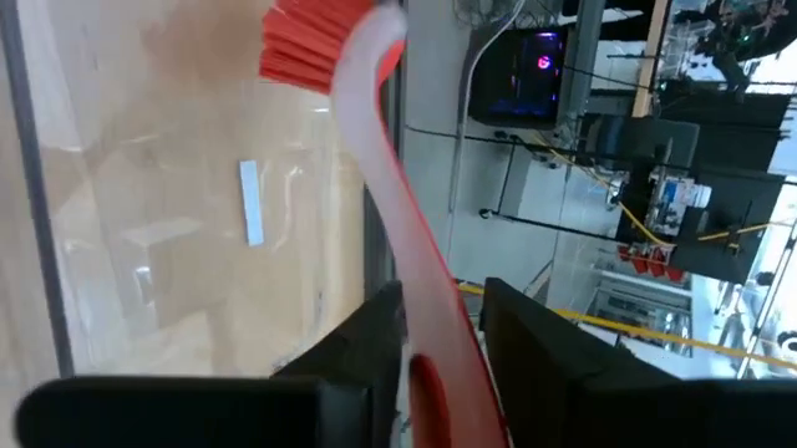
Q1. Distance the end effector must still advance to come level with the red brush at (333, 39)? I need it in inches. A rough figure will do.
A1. Around 2 in.

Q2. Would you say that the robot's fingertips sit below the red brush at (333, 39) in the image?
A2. Yes.

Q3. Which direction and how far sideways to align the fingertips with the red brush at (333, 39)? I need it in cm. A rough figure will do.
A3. 3 cm left.

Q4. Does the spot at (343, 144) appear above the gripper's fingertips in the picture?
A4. Yes.

